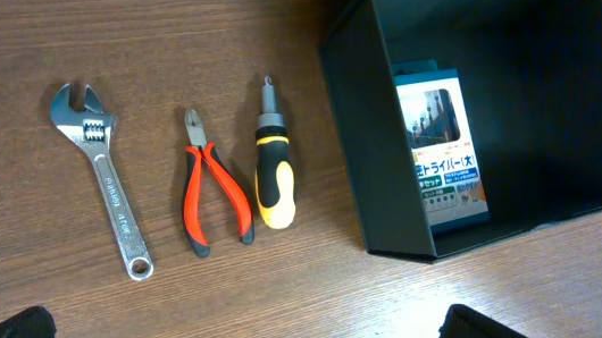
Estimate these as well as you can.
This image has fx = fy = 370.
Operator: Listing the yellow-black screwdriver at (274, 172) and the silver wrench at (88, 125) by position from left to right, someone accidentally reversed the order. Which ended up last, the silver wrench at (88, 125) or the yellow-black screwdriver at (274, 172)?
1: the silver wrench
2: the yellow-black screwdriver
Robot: 1
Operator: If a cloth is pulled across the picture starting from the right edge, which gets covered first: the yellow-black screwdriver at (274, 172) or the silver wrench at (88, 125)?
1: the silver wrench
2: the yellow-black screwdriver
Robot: 2
